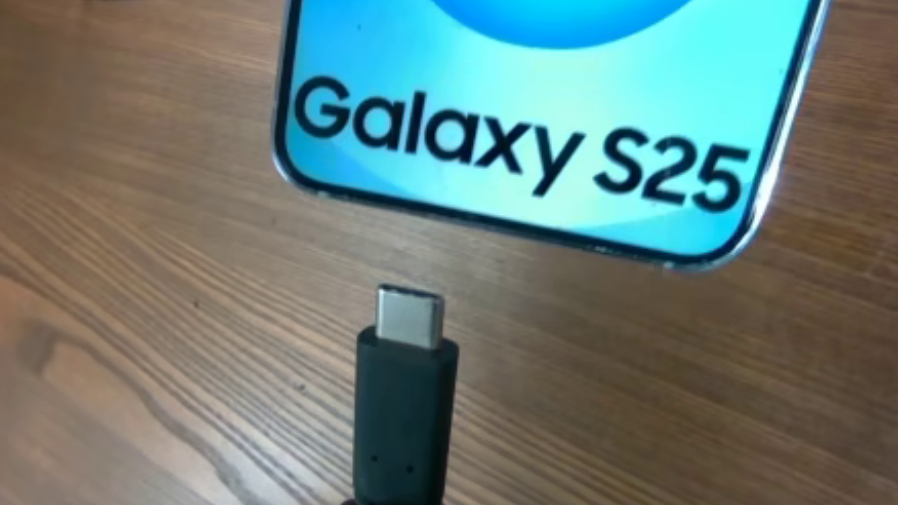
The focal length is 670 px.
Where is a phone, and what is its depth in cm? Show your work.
Pixel: (546, 66)
Edges: (283, 39), (798, 97)
Size in the image = √((798 - 283)² + (97 - 39)²) = 518 px
Real size ≈ 6.9 cm
Depth = focal length × real size / size in the image = 670 × 6.9 / 518 = 8.9 cm
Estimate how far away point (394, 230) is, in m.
0.383
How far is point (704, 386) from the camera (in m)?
0.301
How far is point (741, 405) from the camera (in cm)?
29.3
